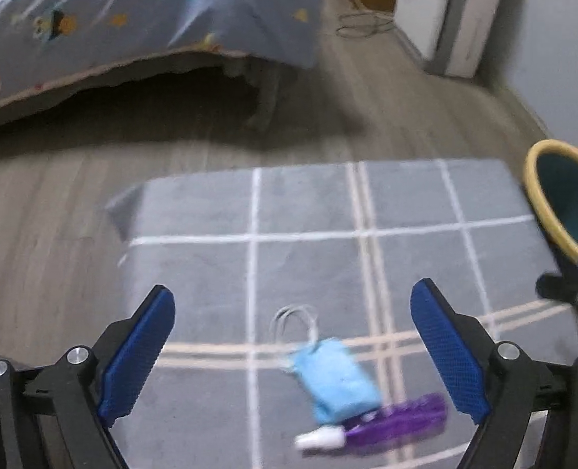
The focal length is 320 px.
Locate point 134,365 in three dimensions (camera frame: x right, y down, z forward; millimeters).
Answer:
(-44, 39, 80)

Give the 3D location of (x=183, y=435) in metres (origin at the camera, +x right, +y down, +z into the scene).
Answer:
(-0.092, 0.179, 0.233)

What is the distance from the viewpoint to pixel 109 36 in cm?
54.4

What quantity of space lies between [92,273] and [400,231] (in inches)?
22.05

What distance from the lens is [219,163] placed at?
27.84 inches

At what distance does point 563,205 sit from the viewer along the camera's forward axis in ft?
1.50

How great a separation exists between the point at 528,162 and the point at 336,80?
688 millimetres

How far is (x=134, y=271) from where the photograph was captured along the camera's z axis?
1.034 ft

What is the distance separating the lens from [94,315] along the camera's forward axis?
50.9 centimetres

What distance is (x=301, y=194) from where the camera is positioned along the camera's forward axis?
1.218 feet

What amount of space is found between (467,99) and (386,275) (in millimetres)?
898

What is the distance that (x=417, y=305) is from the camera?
0.11 meters

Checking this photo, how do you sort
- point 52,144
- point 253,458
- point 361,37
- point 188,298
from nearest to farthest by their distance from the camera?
point 253,458 < point 188,298 < point 52,144 < point 361,37

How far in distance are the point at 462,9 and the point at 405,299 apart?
3.247 feet

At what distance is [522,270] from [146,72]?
0.84m

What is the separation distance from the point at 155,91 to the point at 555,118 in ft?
4.05

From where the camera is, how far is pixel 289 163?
70.8 cm

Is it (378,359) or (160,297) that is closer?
(160,297)

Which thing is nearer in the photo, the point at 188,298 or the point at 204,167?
the point at 188,298

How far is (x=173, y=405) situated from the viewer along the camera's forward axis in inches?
9.74

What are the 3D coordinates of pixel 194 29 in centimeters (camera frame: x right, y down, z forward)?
(-19.7, -41.3, 54.0)

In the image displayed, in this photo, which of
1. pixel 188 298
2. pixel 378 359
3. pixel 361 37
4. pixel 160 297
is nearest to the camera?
pixel 160 297

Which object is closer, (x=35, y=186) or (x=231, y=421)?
(x=231, y=421)
